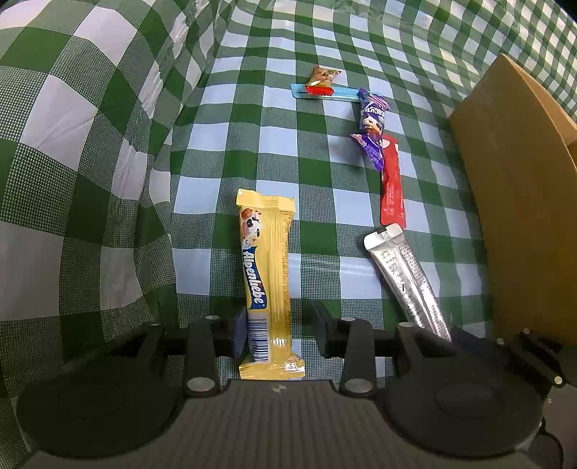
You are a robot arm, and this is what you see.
Q: Looking at this photo, what's the depth of pixel (181, 239)?
(A) 70.9 cm (B) 35.4 cm (C) 17.7 cm
A: (C) 17.7 cm
Q: Out of the green checked cloth at pixel (317, 173) and pixel (214, 450), which is closer in?
(A) the green checked cloth at pixel (317, 173) (B) pixel (214, 450)
A: (B) pixel (214, 450)
Q: From this vantage point, how far off is the long yellow foil-wrapped candy bar at pixel (268, 284)?
(A) 37.7 cm (B) 14.0 cm (C) 23.0 cm
A: (B) 14.0 cm
Q: Which of pixel (270, 222) and pixel (415, 137) is at the front, depth-wise?
(A) pixel (415, 137) (B) pixel (270, 222)
A: (B) pixel (270, 222)
Q: In this photo, does pixel (356, 135) lie less than 8 cm from the point the shot was taken from?
(A) No (B) Yes
A: (A) No
Q: Where along the depth axis is pixel (375, 155), counting from the camera?
(A) 19.2 cm (B) 11.8 cm
A: (A) 19.2 cm
